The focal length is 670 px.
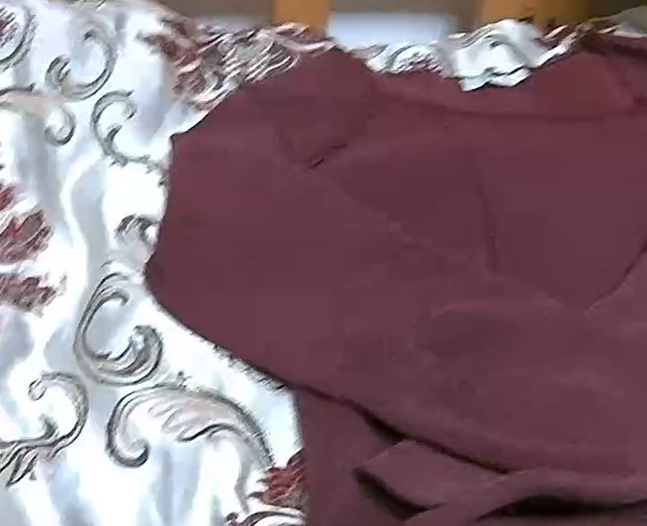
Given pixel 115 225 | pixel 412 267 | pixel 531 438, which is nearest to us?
pixel 531 438

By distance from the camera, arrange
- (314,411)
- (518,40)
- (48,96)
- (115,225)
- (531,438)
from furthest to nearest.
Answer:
(518,40) → (48,96) → (115,225) → (314,411) → (531,438)

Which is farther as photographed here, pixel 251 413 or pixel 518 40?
pixel 518 40

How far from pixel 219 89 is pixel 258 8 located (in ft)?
0.340

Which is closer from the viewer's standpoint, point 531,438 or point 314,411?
point 531,438

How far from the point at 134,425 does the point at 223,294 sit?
2.95 inches

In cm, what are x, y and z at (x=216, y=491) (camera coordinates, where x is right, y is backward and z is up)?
(-4.3, -24.9, -8.8)

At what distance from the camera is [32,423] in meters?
0.264

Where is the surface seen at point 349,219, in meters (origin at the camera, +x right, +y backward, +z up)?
(0.013, -0.348, 0.023)

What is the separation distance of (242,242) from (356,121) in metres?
0.133

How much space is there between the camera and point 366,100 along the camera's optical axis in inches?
17.34

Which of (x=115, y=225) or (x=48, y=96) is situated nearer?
(x=115, y=225)

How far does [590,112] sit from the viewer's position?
1.447 ft

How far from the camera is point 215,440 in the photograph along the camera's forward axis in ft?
0.871

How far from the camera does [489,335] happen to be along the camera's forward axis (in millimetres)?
288

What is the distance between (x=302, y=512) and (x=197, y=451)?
5.1 cm

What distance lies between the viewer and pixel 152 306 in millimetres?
316

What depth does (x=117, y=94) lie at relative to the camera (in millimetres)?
449

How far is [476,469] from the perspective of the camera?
0.779 feet

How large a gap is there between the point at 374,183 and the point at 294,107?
0.102 metres

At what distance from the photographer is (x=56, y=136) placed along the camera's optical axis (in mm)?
412

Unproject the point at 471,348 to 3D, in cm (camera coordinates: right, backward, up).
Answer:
(6.4, -28.2, -3.6)

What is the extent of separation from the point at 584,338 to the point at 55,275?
0.269m
